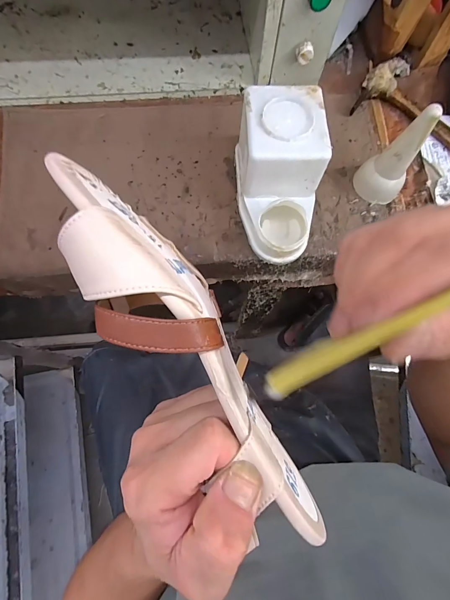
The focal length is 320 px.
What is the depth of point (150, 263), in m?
0.13
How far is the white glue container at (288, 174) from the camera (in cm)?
42.5
